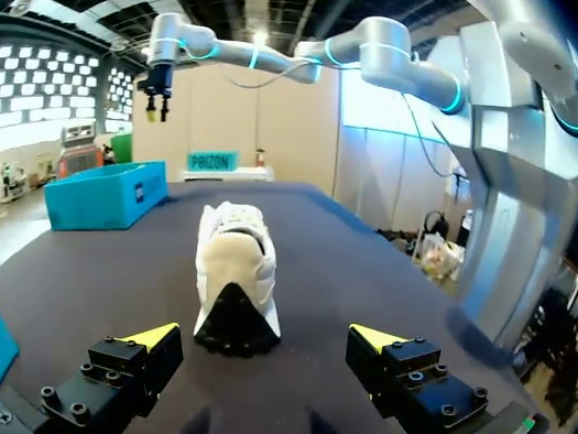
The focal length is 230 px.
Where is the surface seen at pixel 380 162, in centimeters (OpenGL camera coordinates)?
(99.8, 60.4, -235.7)

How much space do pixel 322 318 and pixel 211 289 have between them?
151mm

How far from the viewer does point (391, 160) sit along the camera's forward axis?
235.3 centimetres

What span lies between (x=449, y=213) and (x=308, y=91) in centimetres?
222.2

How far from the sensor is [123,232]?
0.46 metres

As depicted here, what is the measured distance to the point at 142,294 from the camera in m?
0.27

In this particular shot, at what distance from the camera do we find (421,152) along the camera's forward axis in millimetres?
2318

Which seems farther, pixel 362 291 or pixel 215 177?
pixel 215 177

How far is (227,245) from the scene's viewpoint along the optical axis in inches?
7.28

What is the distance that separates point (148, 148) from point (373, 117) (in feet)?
8.12

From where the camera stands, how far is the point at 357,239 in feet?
1.75

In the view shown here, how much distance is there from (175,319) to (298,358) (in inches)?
5.95

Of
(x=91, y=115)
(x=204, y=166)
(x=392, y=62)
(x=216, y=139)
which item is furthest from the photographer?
(x=91, y=115)

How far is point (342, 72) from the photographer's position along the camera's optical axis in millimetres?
1840

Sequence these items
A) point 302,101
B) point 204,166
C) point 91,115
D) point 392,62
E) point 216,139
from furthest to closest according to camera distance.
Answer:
point 91,115 → point 216,139 → point 302,101 → point 204,166 → point 392,62

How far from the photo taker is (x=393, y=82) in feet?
1.41

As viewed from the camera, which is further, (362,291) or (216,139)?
(216,139)

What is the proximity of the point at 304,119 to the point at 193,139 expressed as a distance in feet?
3.98

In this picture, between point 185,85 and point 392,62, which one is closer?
point 392,62

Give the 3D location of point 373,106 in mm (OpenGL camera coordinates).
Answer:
(752, 973, -1779)

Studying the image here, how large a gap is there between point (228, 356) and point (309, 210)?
56.3 centimetres

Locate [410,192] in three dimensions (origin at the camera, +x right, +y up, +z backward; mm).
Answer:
(1430, 317, -2477)

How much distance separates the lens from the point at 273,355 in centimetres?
20.7
